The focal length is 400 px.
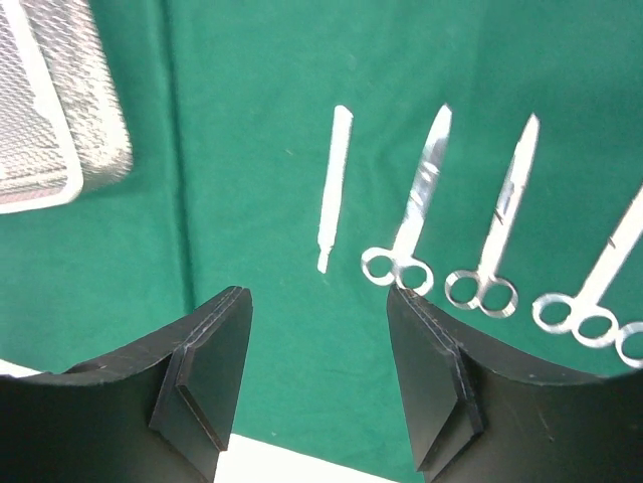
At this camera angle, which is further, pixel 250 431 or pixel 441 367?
pixel 250 431

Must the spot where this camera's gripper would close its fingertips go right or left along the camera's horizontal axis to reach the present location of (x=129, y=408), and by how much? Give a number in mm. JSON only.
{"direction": "left", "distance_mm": 24}

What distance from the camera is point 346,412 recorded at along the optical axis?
36.0cm

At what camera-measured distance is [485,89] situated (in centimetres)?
23.9

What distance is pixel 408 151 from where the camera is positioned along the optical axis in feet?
0.873

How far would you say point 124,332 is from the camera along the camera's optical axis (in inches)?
16.31

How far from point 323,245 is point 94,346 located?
30.8cm

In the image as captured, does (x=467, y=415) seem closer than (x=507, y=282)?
Yes

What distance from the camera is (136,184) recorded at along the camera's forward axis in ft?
1.121

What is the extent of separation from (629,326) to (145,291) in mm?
395

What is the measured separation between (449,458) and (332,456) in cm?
34.9

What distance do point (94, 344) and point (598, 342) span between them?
0.477 metres

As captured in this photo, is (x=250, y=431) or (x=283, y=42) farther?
(x=250, y=431)

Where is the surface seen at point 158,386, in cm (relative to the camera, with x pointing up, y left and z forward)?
(-2.5, 2.7, 6.7)

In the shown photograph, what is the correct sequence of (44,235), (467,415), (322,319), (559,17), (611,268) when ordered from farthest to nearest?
(44,235)
(322,319)
(611,268)
(559,17)
(467,415)

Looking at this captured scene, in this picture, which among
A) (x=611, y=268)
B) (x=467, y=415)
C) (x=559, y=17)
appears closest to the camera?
(x=467, y=415)

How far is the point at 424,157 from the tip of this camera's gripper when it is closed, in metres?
0.155

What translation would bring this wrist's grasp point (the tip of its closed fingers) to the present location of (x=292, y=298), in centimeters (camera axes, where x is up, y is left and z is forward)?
(-3.0, 2.0, 18.6)

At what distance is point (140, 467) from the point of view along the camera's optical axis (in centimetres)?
6.5

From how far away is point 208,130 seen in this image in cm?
30.6

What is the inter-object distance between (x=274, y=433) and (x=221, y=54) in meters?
0.350

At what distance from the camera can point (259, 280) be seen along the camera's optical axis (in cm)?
33.9

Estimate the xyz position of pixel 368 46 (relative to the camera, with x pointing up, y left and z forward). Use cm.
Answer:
(12.3, -3.1, 25.1)

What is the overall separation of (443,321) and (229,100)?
24.8 cm

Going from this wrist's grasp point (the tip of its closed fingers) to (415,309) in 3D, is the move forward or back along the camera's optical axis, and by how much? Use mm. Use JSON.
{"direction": "back", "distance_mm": 38}

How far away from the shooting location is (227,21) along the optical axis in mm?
273

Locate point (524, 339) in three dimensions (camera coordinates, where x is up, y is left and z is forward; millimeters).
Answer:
(-72, -149, 285)
